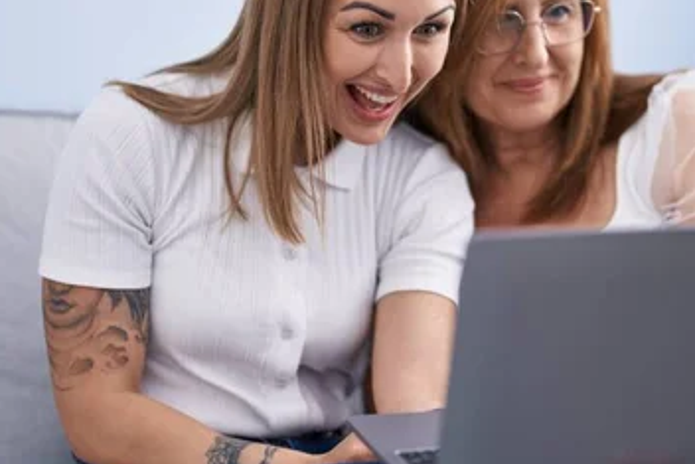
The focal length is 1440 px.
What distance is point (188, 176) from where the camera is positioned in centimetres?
147

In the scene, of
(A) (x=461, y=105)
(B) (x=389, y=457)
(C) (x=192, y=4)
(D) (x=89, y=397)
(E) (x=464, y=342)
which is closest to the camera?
(E) (x=464, y=342)

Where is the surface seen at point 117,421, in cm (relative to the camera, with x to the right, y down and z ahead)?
(-22, 18, 137)

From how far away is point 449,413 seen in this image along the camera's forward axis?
39.2 inches

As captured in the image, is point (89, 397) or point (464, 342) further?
point (89, 397)

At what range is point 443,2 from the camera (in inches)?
56.0

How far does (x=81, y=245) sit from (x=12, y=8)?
23.7 inches

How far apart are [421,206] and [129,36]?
0.60 metres

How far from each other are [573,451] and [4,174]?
899 mm

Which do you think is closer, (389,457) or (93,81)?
(389,457)

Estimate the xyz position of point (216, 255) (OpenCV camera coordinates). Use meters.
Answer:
(-0.13, 0.02, 1.45)

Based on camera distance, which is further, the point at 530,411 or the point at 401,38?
the point at 401,38

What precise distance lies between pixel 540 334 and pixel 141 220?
565 millimetres

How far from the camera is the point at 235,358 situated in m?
1.46

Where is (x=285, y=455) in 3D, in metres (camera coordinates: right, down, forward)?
(-0.06, 0.21, 1.38)

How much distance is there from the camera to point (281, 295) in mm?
1466

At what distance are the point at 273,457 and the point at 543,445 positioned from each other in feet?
1.32

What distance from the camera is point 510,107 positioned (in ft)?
5.40

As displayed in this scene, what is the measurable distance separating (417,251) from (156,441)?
36 centimetres

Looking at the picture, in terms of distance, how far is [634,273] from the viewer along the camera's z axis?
100 centimetres

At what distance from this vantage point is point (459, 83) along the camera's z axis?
166cm

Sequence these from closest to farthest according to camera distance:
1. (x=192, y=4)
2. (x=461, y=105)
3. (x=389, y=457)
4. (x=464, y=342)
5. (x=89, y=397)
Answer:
(x=464, y=342), (x=389, y=457), (x=89, y=397), (x=461, y=105), (x=192, y=4)

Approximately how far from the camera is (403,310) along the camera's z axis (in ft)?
4.97
